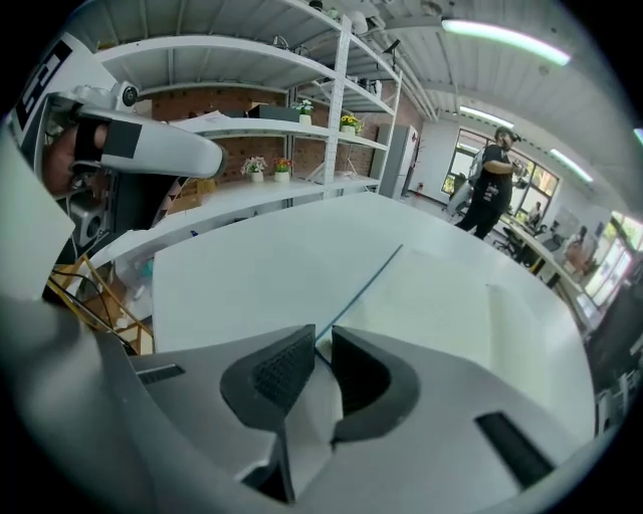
What depth does the camera see the spot at [252, 289] at? In centimeters, please. Tell me briefly.
Answer:
14.4 centimeters or so.
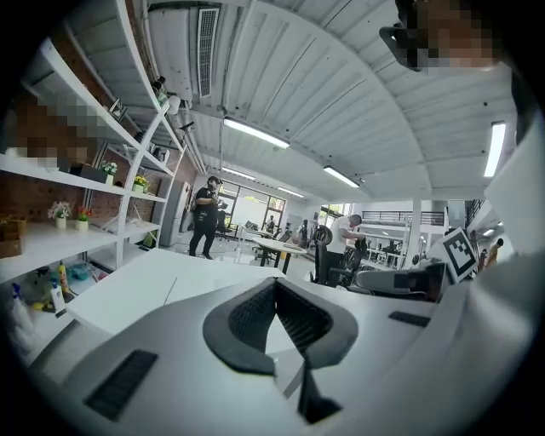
What depth does the camera see the spot at [186, 168] at? In centimeters, please. Tell me briefly.
Answer:
370.0 centimeters or so.
